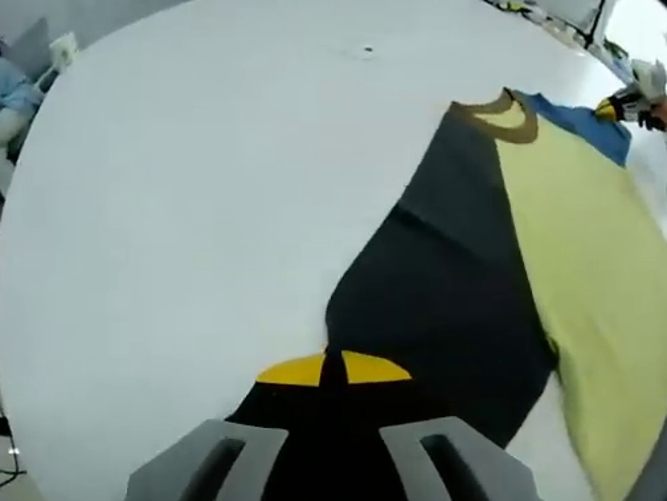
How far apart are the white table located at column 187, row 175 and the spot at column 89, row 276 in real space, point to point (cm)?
9.9 cm

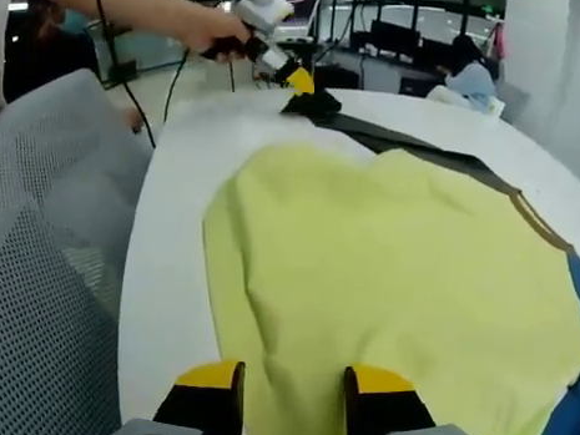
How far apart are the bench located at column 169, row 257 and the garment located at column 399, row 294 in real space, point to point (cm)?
16.9 cm

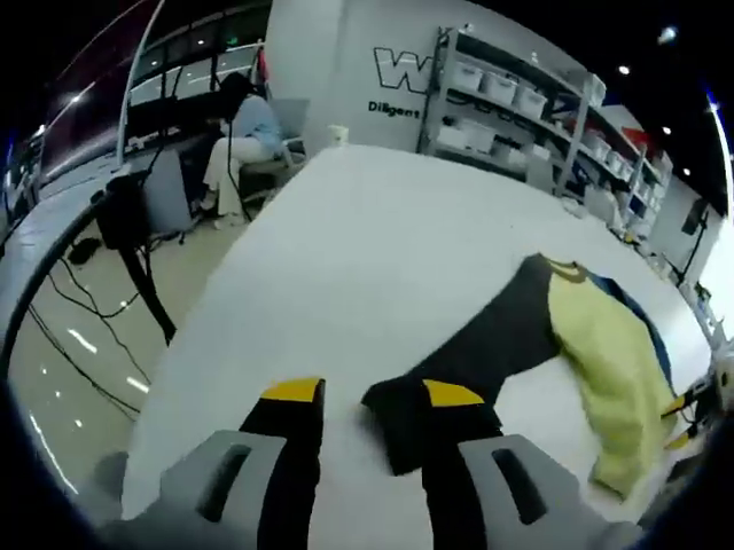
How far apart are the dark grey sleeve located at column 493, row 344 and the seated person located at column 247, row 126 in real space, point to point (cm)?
195.5 cm

